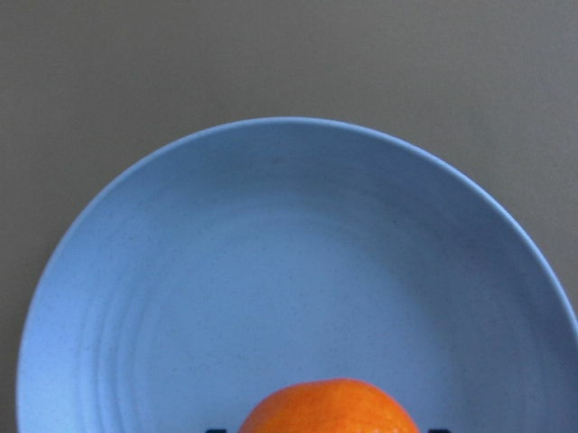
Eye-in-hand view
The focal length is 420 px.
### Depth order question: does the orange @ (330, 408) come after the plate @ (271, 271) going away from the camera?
no

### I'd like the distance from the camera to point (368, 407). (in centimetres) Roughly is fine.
16 cm from the camera.

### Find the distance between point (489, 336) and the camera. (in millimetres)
That's 171 mm.

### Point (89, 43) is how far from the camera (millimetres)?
Around 209 mm.

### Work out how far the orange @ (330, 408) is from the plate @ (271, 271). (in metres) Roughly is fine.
Looks like 0.06 m.

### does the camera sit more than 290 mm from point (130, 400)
no

